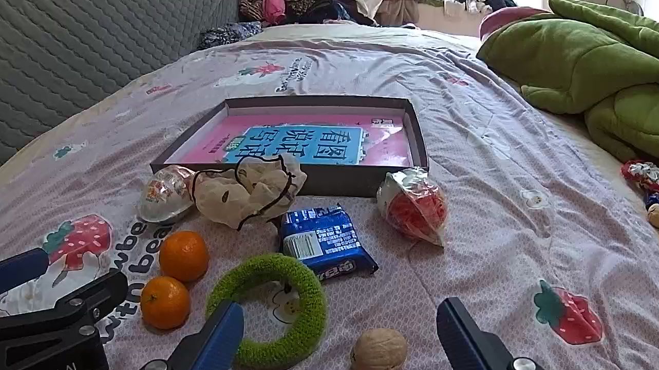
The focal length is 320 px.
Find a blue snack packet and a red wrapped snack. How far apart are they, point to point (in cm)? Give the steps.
Blue snack packet: at (325, 246), depth ≈ 21.5 cm
Red wrapped snack: at (414, 204), depth ≈ 22.0 cm
Gap in the image plane ≈ 6.9 cm
Depth gap = 22.0 - 21.5 = 0.5 cm
Distance = √(gap in the image plane² + depth gap²) = √(6.9² + 0.5²) = 6.9 cm
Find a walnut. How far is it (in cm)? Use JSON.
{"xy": [378, 351], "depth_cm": 16.0}
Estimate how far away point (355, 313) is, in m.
0.200
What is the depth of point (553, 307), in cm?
18.3
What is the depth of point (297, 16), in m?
1.665
